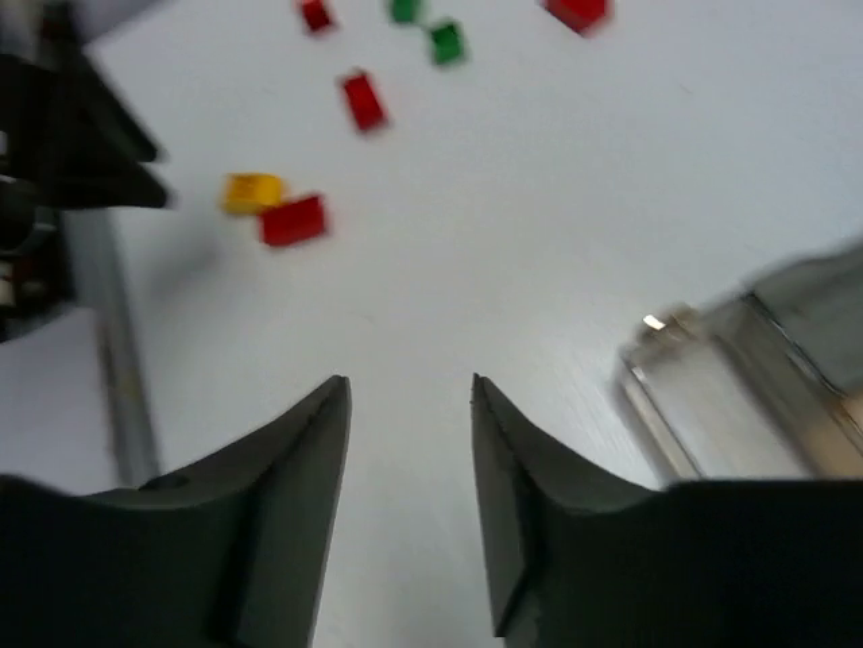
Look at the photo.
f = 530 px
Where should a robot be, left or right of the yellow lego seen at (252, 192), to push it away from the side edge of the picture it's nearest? left
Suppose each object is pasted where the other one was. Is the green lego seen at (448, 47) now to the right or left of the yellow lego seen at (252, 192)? left
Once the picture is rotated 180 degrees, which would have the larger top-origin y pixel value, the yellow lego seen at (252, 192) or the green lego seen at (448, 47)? the green lego
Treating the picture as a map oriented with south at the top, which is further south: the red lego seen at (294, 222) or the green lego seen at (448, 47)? the green lego
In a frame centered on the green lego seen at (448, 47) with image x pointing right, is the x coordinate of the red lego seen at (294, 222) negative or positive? negative
